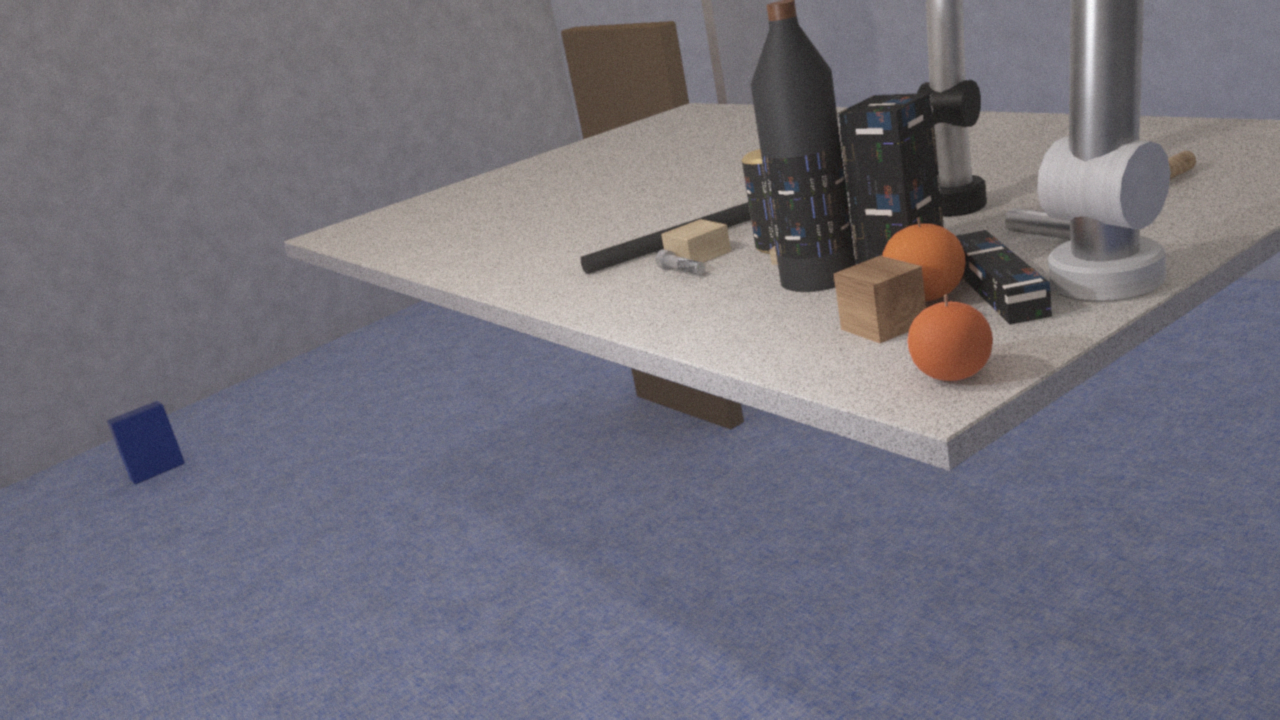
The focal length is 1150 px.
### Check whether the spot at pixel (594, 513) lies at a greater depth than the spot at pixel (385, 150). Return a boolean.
false

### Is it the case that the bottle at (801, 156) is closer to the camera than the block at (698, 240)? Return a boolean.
true

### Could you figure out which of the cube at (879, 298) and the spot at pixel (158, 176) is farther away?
the spot at pixel (158, 176)

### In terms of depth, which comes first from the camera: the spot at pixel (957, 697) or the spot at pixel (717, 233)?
the spot at pixel (717, 233)

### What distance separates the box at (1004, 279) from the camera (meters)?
1.12 metres

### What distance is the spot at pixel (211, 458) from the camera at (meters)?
3.58 metres

